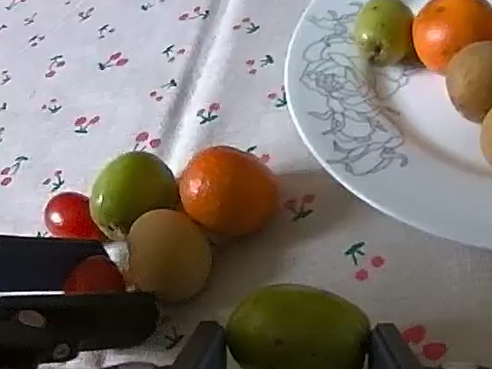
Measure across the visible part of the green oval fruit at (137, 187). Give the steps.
Actual span ≈ 3.2 cm
Opposite edges: (91, 214), (169, 169)
Apparent span = √((169 - 91)² + (214 - 169)²) = 90 px
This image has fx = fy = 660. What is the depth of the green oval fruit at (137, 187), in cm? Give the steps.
Depth = focal length · actual span / apparent span = 660 · 3.2 / 90 = 23.5 cm
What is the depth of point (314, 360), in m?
0.138
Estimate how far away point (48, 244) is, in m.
0.204
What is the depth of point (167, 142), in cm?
27.1
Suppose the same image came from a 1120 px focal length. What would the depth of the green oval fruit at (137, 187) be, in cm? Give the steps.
Depth = focal length · actual span / apparent span = 1120 · 3.2 / 90 = 39.8 cm
